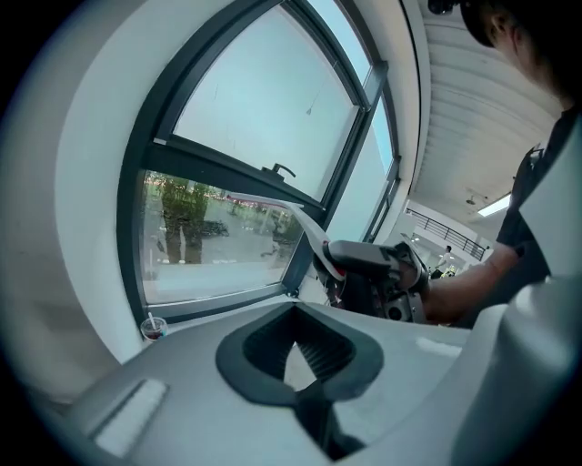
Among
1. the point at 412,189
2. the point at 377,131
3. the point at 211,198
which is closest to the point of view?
the point at 211,198

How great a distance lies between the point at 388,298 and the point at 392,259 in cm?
4.9

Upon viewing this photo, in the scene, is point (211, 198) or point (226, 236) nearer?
point (211, 198)

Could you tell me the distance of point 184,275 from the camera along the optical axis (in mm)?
532

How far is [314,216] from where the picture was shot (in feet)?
2.771

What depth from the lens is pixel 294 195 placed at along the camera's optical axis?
24.97 inches

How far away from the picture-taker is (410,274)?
0.140 meters

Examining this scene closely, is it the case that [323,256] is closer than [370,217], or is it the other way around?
[323,256]

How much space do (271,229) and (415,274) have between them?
2.338 feet

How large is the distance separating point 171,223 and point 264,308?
0.549m

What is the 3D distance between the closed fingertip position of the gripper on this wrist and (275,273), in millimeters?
944

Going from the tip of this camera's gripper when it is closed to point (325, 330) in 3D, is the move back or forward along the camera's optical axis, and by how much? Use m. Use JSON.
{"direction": "back", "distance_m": 0.040}

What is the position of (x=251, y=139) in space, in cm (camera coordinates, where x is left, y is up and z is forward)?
(15.4, 35.2, 45.4)

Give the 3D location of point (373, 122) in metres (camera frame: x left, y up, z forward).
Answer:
(-0.789, 1.066, 1.005)

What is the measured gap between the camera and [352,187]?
46.67 inches

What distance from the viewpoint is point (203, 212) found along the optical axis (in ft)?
1.626

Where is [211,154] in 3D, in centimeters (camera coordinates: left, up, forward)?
(23.6, 22.9, 33.9)

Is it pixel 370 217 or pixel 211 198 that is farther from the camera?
pixel 370 217

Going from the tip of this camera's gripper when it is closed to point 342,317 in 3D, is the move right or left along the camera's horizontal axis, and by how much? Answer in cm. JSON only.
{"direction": "right", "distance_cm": 2.5}

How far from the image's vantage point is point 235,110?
0.366 meters

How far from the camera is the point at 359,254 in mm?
136

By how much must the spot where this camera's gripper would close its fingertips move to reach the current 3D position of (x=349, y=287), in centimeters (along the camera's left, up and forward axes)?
(-5.8, -0.9, 3.3)

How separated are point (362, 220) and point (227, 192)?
183.5 centimetres

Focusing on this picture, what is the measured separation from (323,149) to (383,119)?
1.254 metres

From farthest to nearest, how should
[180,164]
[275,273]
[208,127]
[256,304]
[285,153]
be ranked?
[275,273] > [256,304] > [285,153] > [208,127] > [180,164]

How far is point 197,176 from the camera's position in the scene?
1.154ft

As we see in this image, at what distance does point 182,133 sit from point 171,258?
0.479 metres
